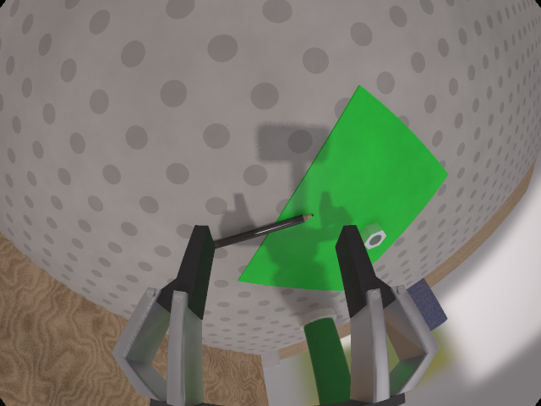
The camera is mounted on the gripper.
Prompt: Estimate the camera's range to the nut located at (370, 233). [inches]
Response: Close to 9.8 inches.

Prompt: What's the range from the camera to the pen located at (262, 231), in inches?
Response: The depth is 8.8 inches.

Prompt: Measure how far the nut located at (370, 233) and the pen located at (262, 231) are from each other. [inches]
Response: I get 5.6 inches.

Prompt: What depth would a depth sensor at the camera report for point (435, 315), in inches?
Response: 56.8 inches or so.

